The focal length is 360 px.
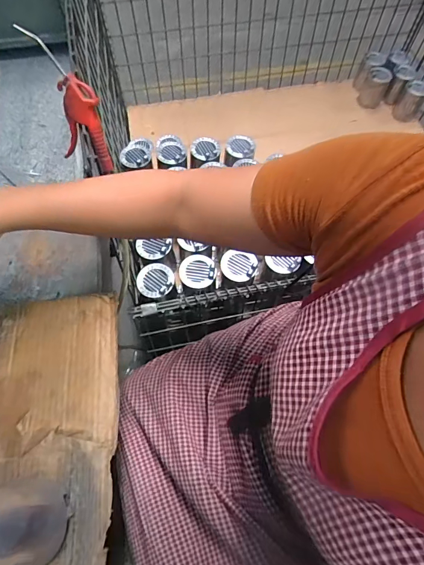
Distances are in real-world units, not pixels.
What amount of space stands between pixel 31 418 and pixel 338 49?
148.6 centimetres

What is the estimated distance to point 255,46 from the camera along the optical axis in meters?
1.331

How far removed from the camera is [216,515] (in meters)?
0.511

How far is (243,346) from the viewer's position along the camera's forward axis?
588 millimetres

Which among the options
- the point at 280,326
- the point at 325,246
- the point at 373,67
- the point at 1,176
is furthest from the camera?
the point at 373,67

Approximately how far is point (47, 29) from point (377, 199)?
2.984ft

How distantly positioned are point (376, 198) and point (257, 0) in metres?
1.237

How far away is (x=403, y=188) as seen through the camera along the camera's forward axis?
23.6 centimetres

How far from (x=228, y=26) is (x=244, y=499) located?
4.561ft

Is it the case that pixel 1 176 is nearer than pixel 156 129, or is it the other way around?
pixel 1 176

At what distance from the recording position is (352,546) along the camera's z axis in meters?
0.263

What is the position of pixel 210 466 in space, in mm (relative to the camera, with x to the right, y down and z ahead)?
(-2, 275, 540)

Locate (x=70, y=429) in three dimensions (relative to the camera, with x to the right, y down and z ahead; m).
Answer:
(-0.171, 0.177, 0.436)

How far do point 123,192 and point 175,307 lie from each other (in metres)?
0.483

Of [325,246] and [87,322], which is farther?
[87,322]

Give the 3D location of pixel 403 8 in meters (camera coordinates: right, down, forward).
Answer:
(0.642, -0.919, 1.212)

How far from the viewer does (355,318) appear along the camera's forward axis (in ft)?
0.880

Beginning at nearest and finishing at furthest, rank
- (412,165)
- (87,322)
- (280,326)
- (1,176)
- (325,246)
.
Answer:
(412,165), (325,246), (87,322), (280,326), (1,176)

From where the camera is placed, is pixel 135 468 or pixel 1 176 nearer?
pixel 135 468

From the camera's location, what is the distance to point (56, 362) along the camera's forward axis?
47.0cm

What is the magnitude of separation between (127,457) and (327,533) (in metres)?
0.447

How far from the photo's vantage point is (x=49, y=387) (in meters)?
0.457

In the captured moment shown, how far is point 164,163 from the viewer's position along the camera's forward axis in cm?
99.2
